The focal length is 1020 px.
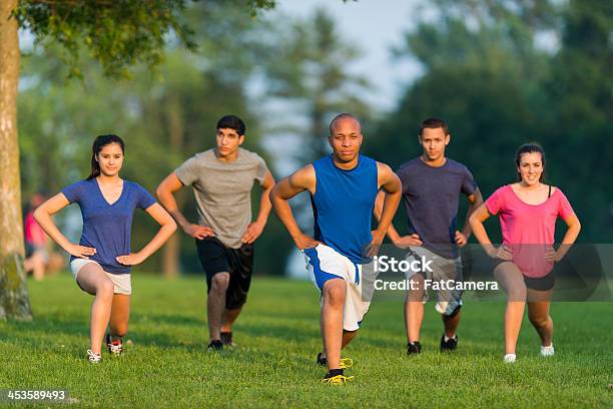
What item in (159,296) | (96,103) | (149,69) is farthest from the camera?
(96,103)

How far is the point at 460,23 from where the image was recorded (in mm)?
68000

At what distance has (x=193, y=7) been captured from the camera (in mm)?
55125

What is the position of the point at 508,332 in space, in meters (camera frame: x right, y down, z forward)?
(2.02, 1.28, 10.17)

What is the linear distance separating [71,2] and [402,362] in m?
8.40

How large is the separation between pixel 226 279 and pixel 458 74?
138 ft

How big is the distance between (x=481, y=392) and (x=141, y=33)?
34.7 ft

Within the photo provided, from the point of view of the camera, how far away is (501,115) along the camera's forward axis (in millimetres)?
49750

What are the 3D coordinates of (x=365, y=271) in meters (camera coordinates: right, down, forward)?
(0.53, 0.60, 9.14)

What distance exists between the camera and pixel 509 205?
1030 cm

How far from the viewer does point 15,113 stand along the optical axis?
48.9ft

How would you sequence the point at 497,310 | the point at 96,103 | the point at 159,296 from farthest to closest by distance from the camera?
the point at 96,103
the point at 159,296
the point at 497,310

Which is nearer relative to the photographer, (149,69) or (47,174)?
(149,69)

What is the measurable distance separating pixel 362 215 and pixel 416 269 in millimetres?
2358

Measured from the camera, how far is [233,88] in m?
62.0

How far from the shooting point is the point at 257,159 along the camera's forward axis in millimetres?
12031

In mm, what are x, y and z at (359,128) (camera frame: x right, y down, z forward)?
(452, -650, 8758)

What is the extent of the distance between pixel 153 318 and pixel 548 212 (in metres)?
8.58

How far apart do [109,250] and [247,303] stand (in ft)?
48.0

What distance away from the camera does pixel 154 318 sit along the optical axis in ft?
55.8

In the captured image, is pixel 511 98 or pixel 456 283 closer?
pixel 456 283

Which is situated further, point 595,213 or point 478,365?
point 595,213

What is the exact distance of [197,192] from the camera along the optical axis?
11.9 meters
